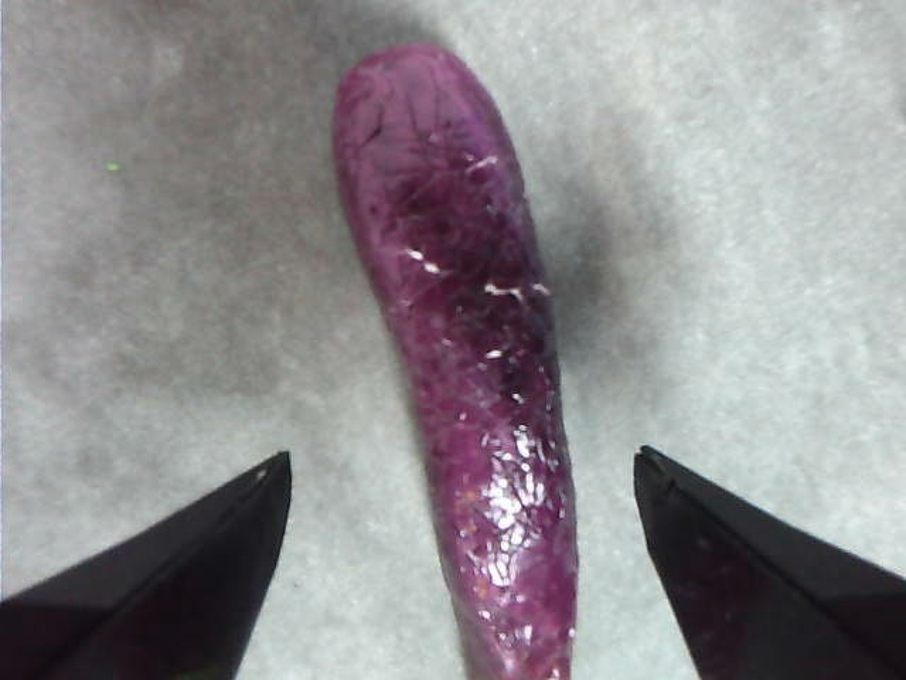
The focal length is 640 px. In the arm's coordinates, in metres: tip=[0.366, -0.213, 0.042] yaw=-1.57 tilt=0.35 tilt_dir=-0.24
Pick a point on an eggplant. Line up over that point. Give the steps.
Eggplant: pixel (476, 381)
Going straight down, the gripper lands at: (463, 470)
Gap right in the picture ≈ 0.002 m
Gap up in the picture ≈ 0.019 m
Picture right, in the arm's axes = (cos(yaw), sin(yaw)) = (cos(-1.57), sin(-1.57)) = (0.001, -1.000)
Picture up, in the arm's axes = (-sin(yaw), cos(yaw)) = (1.000, 0.001)
Move = gap right × picture right + gap up × picture up = 0.002 × (0.001, -1.000) + 0.019 × (1.000, 0.001) = (0.019, -0.002) m
Goal = tip + move = (0.366, -0.213) + (0.019, -0.002) = (0.385, -0.215) m
Length of the move = √(0.019² + (-0.002)²) = 0.019 m
Lined up already (within 0.02 m)? 0.019 < 0.02, so yes
